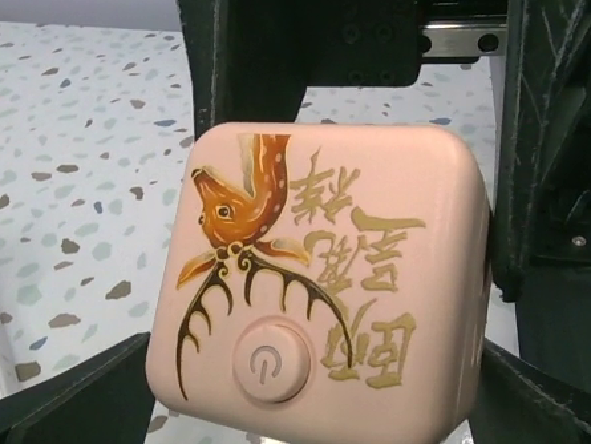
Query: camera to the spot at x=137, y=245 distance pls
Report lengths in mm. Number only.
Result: 409
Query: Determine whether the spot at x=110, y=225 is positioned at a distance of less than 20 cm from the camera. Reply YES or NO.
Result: NO
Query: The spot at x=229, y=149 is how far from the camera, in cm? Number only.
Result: 9.8
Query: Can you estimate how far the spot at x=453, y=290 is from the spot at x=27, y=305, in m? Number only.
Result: 0.364
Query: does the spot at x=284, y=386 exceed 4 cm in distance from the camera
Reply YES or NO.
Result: YES
